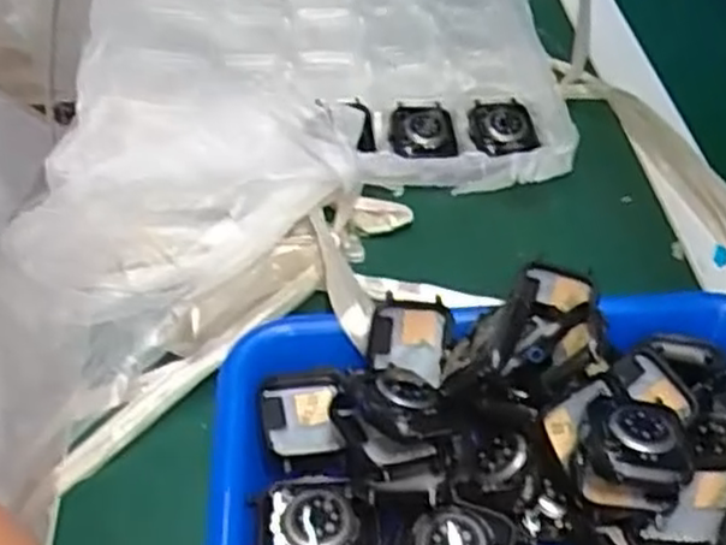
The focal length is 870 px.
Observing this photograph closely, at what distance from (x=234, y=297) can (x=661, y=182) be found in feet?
0.81

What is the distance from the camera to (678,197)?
1.533 ft

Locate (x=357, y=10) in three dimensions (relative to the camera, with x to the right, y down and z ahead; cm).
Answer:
(-0.4, -18.9, 62.6)

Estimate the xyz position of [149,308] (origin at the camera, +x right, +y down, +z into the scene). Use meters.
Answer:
(-0.095, 0.016, 0.404)

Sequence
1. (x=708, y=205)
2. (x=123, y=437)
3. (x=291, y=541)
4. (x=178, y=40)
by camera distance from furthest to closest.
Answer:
(x=178, y=40), (x=708, y=205), (x=123, y=437), (x=291, y=541)

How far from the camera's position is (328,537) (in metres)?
0.32

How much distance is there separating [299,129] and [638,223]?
190 mm

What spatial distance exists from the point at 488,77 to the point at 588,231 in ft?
0.43

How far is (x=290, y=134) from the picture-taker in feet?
1.52

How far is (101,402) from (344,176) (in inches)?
6.58

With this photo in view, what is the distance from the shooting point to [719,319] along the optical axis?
0.38 metres

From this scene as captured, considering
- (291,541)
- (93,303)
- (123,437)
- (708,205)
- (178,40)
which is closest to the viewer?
(291,541)

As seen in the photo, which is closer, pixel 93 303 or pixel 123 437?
pixel 123 437

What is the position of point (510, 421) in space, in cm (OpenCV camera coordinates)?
(5.9, 5.9, 34.5)

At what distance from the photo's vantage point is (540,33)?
596 millimetres

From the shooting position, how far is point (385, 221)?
1.522 feet

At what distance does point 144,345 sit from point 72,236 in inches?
3.24

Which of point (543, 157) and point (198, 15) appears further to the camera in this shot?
point (198, 15)

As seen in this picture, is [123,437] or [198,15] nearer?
[123,437]

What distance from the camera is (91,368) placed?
0.39 m

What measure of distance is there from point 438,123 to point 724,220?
17.2cm

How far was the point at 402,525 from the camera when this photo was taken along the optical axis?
32.2cm

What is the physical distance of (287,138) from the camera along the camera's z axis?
46.2cm
